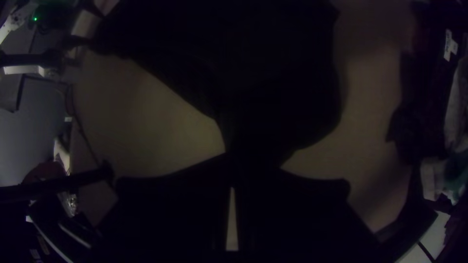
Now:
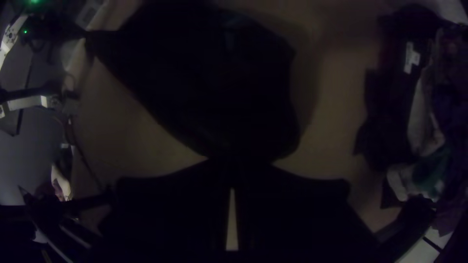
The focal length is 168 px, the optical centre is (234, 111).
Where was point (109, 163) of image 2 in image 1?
[107, 136]
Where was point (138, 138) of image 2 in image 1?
[140, 106]
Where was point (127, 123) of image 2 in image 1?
[129, 90]
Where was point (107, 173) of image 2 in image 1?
[104, 147]
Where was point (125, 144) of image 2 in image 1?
[124, 114]
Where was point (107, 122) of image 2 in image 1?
[107, 89]
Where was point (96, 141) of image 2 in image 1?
[95, 112]
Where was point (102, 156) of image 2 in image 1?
[100, 128]
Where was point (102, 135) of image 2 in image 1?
[101, 104]
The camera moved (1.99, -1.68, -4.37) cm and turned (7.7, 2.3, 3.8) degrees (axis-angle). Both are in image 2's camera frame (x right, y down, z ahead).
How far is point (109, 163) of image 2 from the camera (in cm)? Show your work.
Match in image 1: (107, 136)
Lens distortion: too large to triangulate
Estimated depth: about 29.6 cm
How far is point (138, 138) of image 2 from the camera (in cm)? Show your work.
Match in image 1: (140, 106)
Lens distortion: too large to triangulate
Estimated depth: about 28.1 cm
